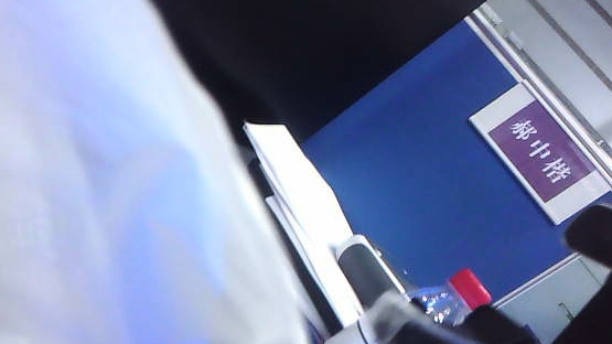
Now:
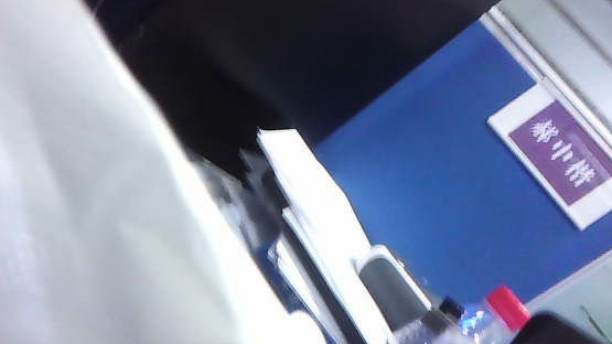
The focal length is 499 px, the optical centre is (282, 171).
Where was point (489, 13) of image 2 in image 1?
[473, 14]
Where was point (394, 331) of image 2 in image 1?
[365, 311]
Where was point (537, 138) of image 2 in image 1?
[516, 135]
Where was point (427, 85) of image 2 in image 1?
[412, 83]
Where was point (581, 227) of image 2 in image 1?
[557, 223]
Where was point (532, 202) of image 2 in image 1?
[509, 197]
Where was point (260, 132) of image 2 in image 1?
[247, 126]
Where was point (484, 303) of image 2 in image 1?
[448, 285]
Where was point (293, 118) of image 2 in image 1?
[282, 113]
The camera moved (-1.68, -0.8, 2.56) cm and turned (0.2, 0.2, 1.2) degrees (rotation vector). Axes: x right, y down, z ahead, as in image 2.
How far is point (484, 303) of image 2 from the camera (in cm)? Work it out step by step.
In image 1: (448, 285)
Lens distortion: small
Corrected for the turn = (448, 285) rotated by (-0.2, -0.2, -1.2) degrees = (449, 283)
Shift in x = 449 - 484 = -35 px
Pixels from centre = 449 - 282 = 167 px
Depth = (focal length * move right - pixels from centre * move ahead) / shift = (499 * (-1.68) - 167 * 2.56) / (-35) = (-838.32 - 427.52) / (-35) = -1265.84 / (-35) = 36.2 cm
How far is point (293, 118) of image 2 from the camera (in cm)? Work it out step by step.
In image 1: (282, 113)
Lens distortion: small
Corrected for the turn = (282, 113) rotated by (-0.2, -0.2, -1.2) degrees = (279, 115)
Shift in x = 279 - 293 = -14 px
Pixels from centre = 279 - 282 = -3 px
Depth = (focal length * move right - pixels from centre * move ahead) / shift = (499 * (-1.68) - (-3) * 2.56) / (-14) = (-838.32 - (-7.68)) / (-14) = -830.64 / (-14) = 59.3 cm
